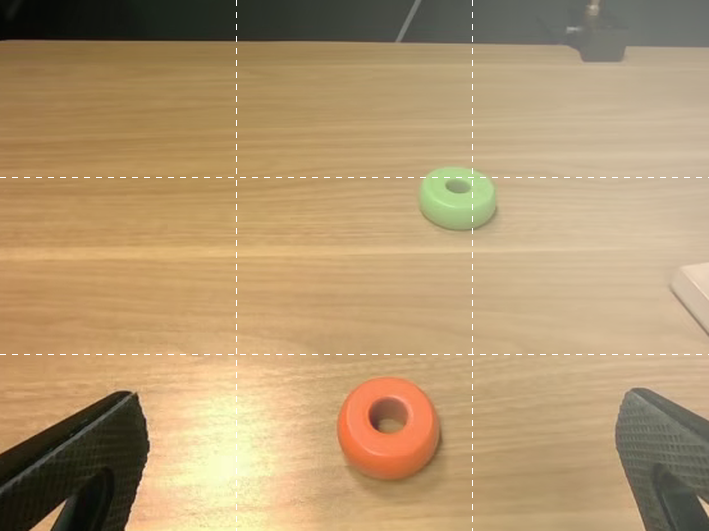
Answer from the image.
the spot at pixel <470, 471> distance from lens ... 8.4 inches.
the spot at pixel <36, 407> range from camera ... 9.4 inches.
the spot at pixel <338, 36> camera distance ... 24.5 inches.
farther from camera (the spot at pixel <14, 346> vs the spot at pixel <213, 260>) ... The spot at pixel <213, 260>.
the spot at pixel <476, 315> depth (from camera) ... 10.9 inches.
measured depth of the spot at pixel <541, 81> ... 19.4 inches.
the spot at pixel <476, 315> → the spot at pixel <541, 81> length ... 13.0 inches.
